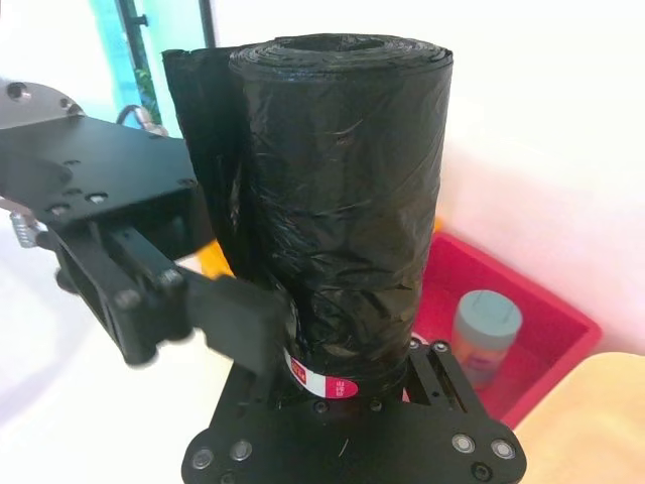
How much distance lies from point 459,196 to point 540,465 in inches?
9.86

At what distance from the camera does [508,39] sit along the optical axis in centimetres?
31.9

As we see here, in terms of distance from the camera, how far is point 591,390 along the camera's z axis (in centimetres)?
31.1

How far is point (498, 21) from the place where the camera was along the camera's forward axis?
12.54 inches

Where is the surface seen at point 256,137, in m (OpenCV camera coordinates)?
(-0.014, -0.021, 0.082)

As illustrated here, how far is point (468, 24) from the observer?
1.117 feet

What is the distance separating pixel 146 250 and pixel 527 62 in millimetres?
335

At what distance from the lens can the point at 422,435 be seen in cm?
10.6

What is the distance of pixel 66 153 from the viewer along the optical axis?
0.440 ft

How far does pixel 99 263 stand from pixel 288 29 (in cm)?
55.6

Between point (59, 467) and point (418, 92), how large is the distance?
38.7 centimetres

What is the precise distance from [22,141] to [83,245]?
3.09 inches

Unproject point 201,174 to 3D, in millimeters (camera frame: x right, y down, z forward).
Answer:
(-30, -16, 95)

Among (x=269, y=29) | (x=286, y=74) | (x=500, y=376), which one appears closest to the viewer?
(x=286, y=74)

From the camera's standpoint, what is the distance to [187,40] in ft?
3.396

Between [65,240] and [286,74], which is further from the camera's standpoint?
[65,240]

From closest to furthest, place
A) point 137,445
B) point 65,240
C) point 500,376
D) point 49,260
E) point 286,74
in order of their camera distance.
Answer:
point 286,74 → point 65,240 → point 137,445 → point 500,376 → point 49,260

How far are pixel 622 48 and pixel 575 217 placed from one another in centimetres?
12.9

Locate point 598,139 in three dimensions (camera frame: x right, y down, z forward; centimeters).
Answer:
(20.9, -7.8, 29.9)

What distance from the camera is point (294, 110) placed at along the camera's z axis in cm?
7.4

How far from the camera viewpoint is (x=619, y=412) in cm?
31.6

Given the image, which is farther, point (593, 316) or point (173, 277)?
point (593, 316)
